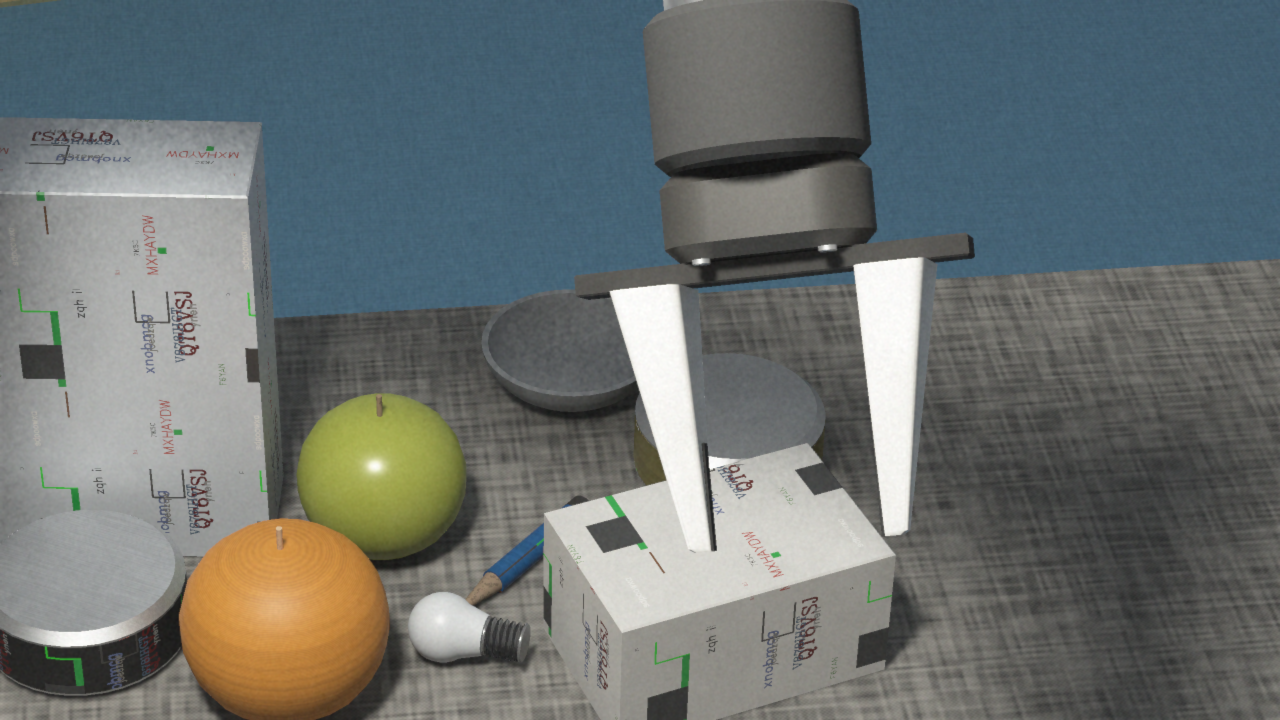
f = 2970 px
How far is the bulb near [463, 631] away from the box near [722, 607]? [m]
Approximately 0.11m.
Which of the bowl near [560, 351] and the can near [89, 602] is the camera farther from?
The bowl.
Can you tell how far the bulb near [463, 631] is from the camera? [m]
Approximately 1.22m.
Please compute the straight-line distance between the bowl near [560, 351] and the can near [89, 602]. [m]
Approximately 0.29m.
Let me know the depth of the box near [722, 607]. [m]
Approximately 1.17m.
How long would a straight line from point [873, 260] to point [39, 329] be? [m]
Approximately 0.53m.
